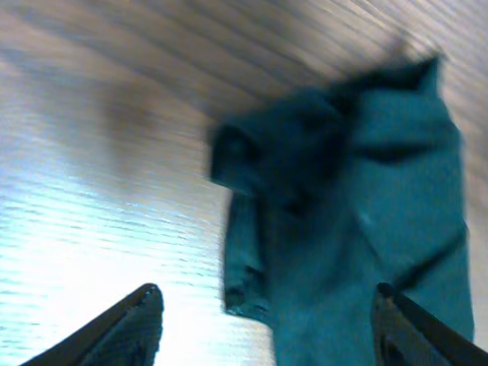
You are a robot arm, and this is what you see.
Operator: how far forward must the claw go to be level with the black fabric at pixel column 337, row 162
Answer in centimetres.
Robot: 8.2 centimetres
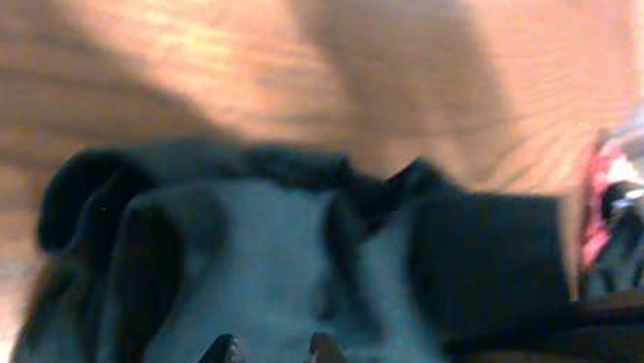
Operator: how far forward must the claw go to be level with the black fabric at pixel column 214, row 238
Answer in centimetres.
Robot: 7.8 centimetres
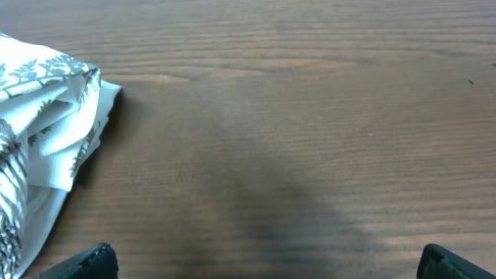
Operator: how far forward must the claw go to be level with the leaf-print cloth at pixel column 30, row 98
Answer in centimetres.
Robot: 8.4 centimetres
